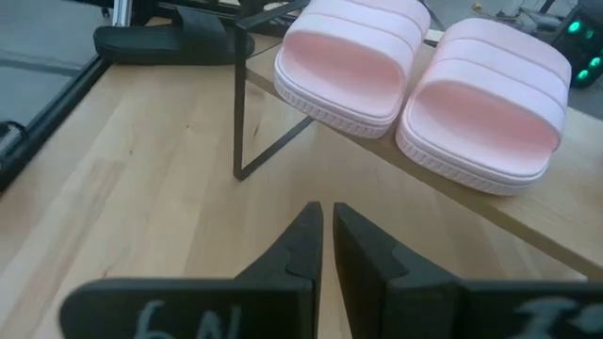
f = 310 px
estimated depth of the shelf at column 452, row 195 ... 19 cm
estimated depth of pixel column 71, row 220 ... 28 cm
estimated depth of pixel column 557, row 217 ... 19 cm
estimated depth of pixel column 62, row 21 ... 50 cm
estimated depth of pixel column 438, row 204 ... 38 cm
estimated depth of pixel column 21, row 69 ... 40 cm
